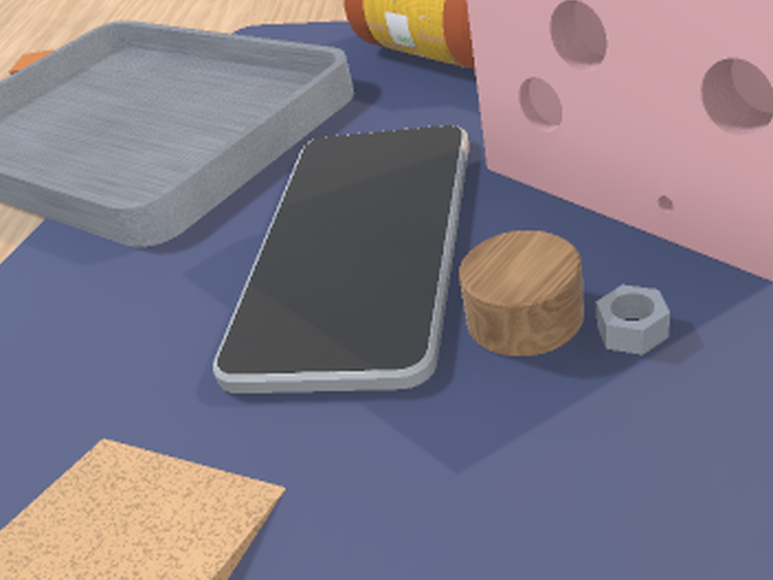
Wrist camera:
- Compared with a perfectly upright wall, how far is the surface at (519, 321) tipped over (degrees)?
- 0 deg
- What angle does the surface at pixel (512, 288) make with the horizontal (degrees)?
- 0 deg
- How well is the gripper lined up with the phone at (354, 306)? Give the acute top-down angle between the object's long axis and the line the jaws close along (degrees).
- 83 deg
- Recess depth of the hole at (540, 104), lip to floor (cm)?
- 0.5 cm
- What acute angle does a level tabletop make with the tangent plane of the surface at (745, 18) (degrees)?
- 90 deg
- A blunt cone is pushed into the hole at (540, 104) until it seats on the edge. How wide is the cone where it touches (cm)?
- 2.0 cm
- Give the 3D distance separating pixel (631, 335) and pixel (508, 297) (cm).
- 3.8 cm
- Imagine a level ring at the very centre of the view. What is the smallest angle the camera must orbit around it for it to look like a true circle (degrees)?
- 53 deg
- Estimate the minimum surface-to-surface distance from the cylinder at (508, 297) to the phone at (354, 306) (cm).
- 0.8 cm
